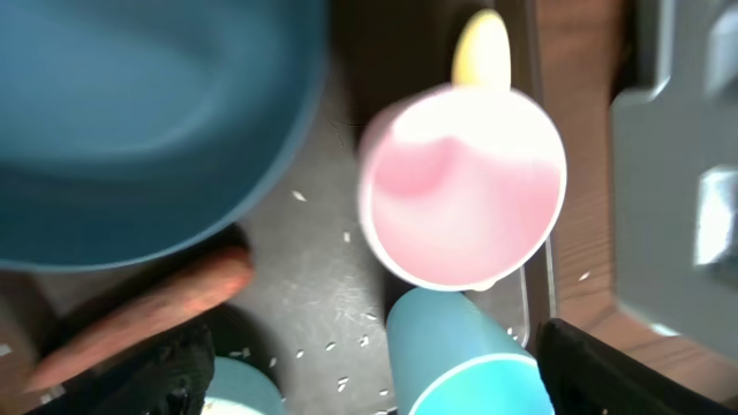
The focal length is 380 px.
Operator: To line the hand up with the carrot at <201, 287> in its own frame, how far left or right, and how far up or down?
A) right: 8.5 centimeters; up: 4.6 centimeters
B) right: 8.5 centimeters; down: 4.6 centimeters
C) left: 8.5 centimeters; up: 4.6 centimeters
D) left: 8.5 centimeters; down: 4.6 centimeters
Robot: D)
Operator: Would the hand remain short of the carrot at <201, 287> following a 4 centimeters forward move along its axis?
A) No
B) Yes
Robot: B)
